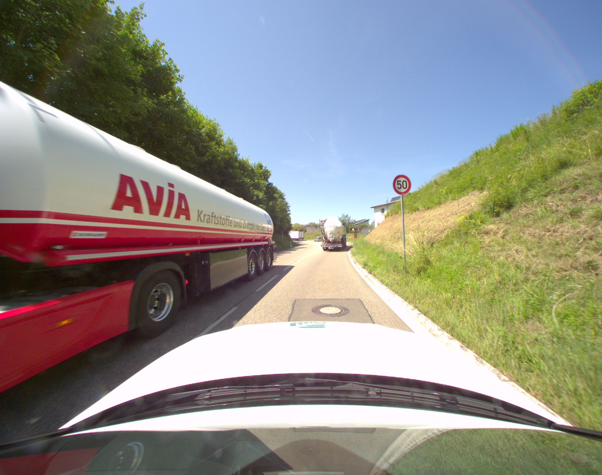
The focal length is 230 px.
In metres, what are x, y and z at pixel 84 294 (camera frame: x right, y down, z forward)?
(-2.53, 0.66, 2.59)

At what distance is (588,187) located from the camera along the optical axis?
4567 mm

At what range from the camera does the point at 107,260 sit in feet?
10.9

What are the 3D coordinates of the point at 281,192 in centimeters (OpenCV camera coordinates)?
(-609, -1117, 5793)

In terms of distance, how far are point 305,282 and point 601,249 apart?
6169mm

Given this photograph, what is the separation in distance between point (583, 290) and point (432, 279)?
251 centimetres

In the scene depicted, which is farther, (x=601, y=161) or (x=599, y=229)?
(x=601, y=161)

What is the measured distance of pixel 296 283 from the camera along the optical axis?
7.57 m

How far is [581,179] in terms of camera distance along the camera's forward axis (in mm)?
4964

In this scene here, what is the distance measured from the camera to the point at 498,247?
15.5 ft

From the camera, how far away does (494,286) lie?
3.62m

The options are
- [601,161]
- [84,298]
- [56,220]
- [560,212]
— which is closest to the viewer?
[84,298]

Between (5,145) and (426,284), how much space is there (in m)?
6.67

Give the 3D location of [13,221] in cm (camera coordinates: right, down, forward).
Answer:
(-340, -17, 263)

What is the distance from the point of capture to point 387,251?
455 inches

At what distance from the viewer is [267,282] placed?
775 centimetres

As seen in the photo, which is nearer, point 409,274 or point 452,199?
point 409,274

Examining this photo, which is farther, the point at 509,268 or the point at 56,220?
the point at 509,268

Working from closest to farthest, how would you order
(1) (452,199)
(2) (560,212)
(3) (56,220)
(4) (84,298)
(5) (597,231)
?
(4) (84,298) < (3) (56,220) < (5) (597,231) < (2) (560,212) < (1) (452,199)

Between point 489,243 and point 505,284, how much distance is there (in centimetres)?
197

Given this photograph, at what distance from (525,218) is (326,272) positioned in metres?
6.56

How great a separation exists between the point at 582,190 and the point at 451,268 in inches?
120

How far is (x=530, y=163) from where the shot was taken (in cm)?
779
